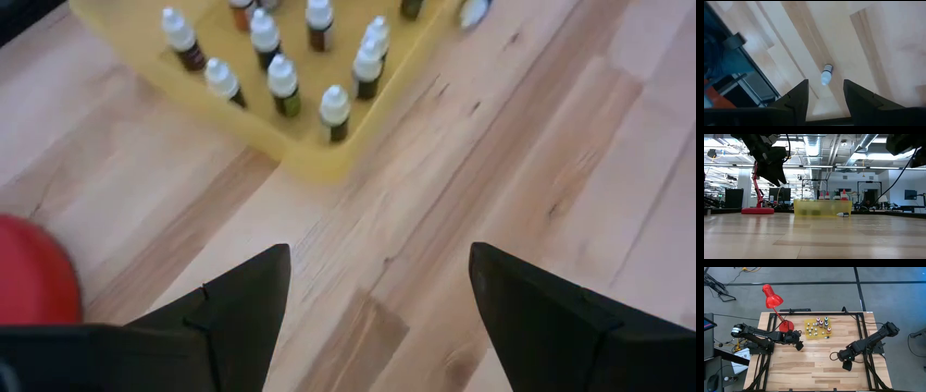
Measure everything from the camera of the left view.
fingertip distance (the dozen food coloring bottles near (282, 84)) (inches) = 6.0
